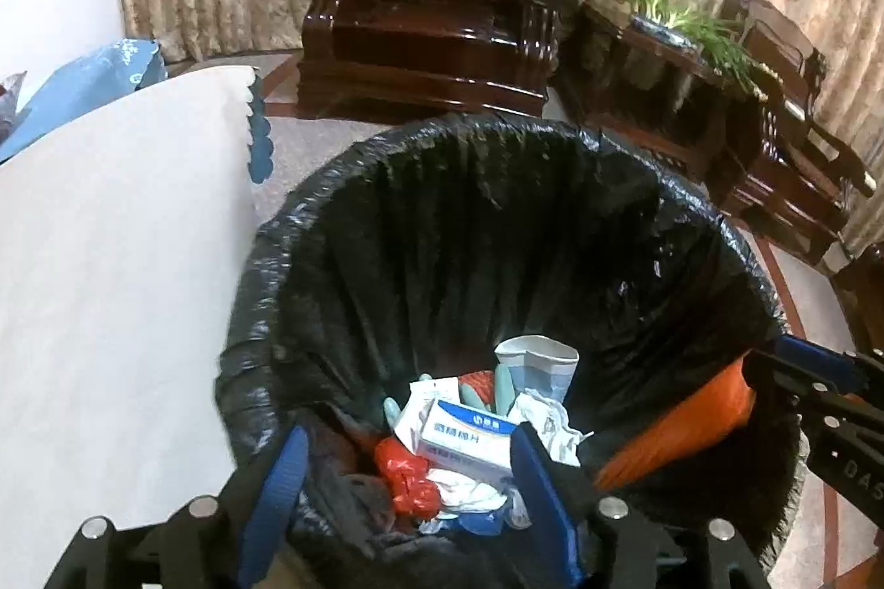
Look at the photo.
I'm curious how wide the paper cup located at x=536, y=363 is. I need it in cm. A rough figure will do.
8cm
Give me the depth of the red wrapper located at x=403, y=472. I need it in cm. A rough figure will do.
31cm
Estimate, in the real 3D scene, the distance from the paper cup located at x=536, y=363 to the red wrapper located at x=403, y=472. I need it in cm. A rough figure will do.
17cm
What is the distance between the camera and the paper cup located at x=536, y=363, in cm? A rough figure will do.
38cm
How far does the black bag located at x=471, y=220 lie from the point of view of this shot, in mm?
289mm
